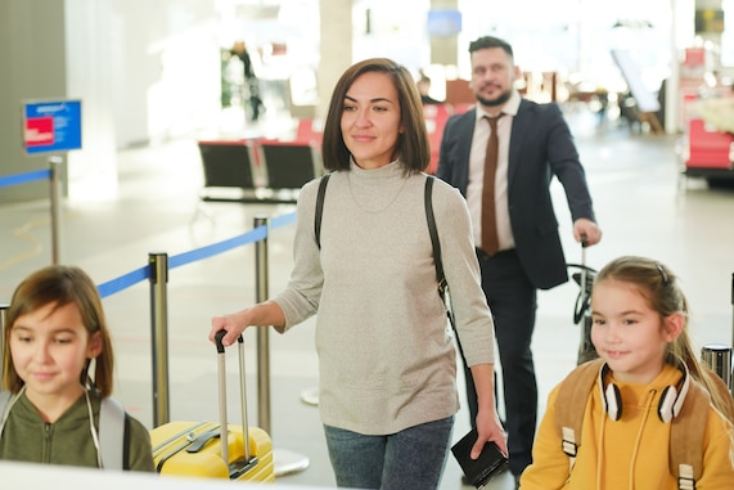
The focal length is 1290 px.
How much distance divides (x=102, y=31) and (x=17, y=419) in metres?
16.8

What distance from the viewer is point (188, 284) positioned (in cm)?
1149

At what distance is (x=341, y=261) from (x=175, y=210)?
13675mm

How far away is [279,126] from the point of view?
33.5 meters

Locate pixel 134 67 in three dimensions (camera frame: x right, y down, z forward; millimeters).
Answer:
(-5226, -3985, 29142)

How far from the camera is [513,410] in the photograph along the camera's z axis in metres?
5.68

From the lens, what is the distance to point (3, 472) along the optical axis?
1129 millimetres

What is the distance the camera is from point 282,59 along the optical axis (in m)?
46.9

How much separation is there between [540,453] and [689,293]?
26.0ft

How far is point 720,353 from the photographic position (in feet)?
12.8

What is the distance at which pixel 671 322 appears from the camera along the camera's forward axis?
3146 mm

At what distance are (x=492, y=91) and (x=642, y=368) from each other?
2649 millimetres

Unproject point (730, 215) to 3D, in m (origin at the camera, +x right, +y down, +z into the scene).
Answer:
(4.49, -0.36, 15.92)

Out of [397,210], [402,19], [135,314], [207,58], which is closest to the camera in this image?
[397,210]

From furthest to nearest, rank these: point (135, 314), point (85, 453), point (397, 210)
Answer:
point (135, 314) → point (397, 210) → point (85, 453)

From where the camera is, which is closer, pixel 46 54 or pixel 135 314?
pixel 135 314

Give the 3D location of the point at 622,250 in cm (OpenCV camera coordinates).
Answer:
(261, 5, 1320)

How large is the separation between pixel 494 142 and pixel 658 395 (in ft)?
8.88

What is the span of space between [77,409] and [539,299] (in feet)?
26.4

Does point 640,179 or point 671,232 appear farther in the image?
point 640,179

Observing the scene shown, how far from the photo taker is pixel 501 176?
5620 mm

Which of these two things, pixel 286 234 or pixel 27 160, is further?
pixel 27 160

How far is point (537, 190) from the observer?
5634 mm
